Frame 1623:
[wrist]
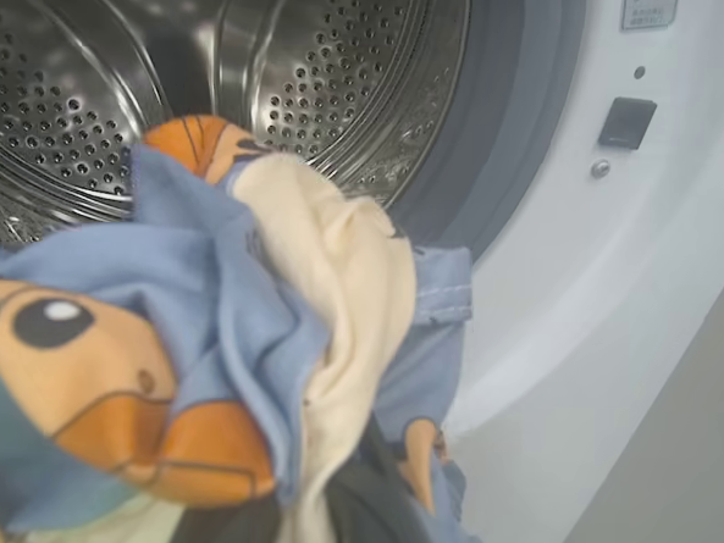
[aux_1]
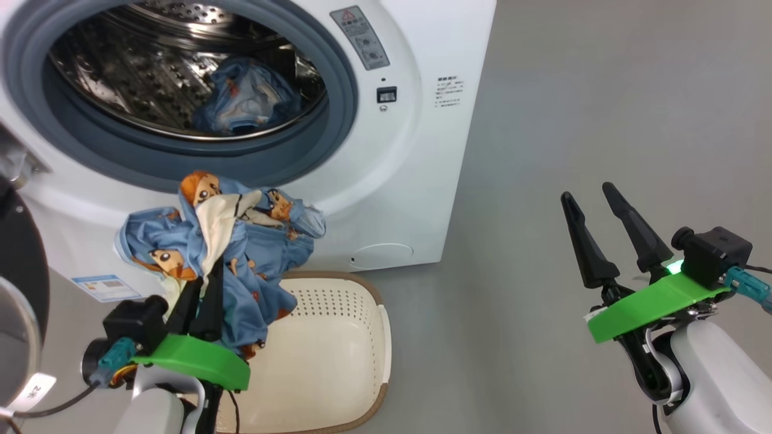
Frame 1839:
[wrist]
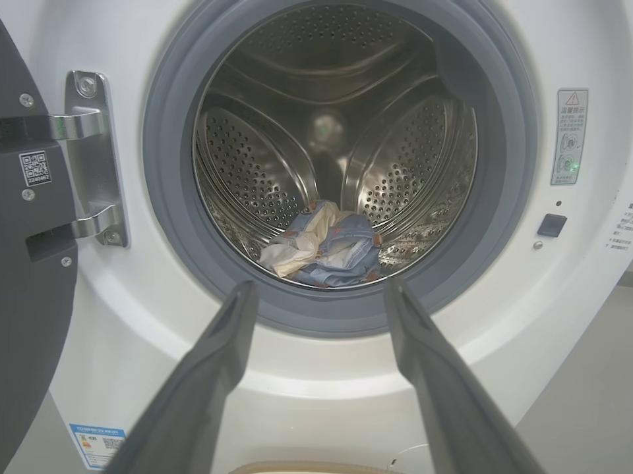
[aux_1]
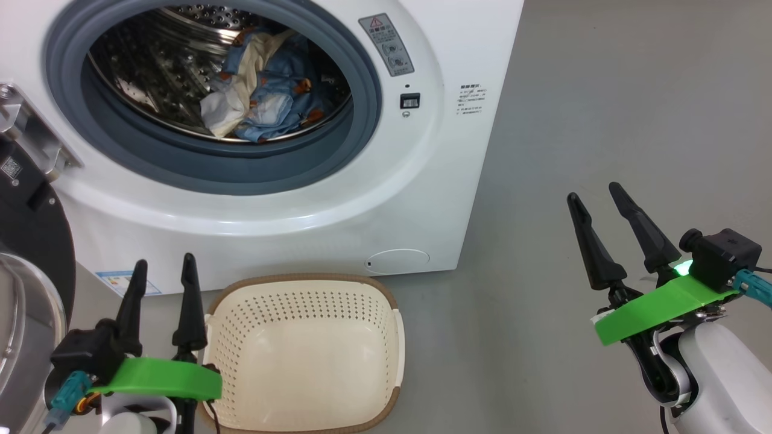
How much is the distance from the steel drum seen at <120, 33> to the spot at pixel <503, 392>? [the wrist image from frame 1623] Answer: The straight-line distance between the steel drum seen at <120, 33> and the spot at pixel <503, 392> is 42.2 centimetres.
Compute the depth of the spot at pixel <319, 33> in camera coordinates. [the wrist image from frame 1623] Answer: The range from the camera to the spot at pixel <319, 33> is 53.9 centimetres.
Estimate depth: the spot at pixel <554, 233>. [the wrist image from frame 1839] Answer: The range from the camera to the spot at pixel <554, 233> is 29.6 centimetres.
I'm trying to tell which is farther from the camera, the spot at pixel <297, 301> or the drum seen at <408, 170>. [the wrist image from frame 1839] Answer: Between the spot at pixel <297, 301> and the drum seen at <408, 170>, the one lying at greater depth is the drum seen at <408, 170>.
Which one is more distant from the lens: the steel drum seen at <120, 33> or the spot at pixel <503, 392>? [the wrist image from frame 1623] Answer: As for the steel drum seen at <120, 33> and the spot at pixel <503, 392>, the farther away is the steel drum seen at <120, 33>.
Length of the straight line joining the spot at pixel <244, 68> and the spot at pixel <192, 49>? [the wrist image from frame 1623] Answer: The distance separating the spot at pixel <244, 68> and the spot at pixel <192, 49> is roughly 4.9 centimetres.
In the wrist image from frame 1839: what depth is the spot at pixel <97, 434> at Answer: The spot at pixel <97, 434> has a depth from the camera of 41.8 centimetres.
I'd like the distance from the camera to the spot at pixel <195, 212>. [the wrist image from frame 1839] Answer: Measured from the camera, the spot at pixel <195, 212> is 31.0 centimetres away.
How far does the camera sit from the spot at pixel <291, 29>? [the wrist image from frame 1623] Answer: Looking through the camera, the spot at pixel <291, 29> is about 52.8 centimetres away.
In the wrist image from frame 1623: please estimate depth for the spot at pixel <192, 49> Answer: The estimated depth of the spot at pixel <192, 49> from the camera is 50.8 centimetres.
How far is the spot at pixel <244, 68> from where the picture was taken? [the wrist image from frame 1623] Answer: The depth of the spot at pixel <244, 68> is 53.1 centimetres.
